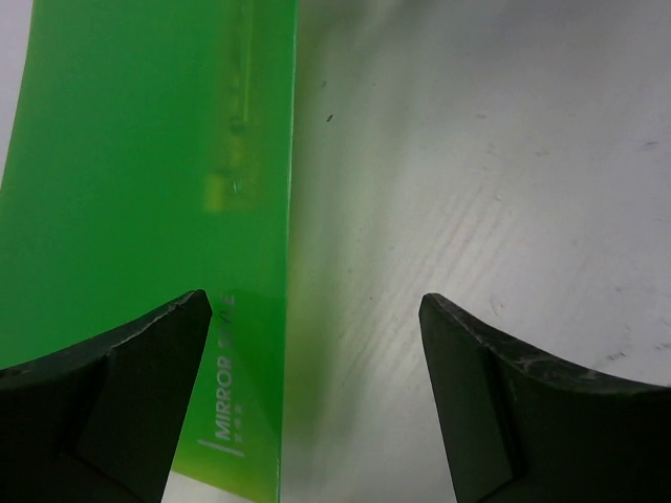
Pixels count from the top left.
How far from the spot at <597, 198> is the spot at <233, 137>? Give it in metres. The distance is about 0.149m.
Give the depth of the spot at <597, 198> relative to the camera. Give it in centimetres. Estimated at 16.3cm.
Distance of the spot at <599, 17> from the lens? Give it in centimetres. Roughly 18.1cm from the viewpoint.
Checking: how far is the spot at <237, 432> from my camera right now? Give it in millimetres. Roughly 157mm from the viewpoint.
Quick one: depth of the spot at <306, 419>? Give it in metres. Estimated at 0.175m.
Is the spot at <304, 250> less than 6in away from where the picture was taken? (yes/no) No
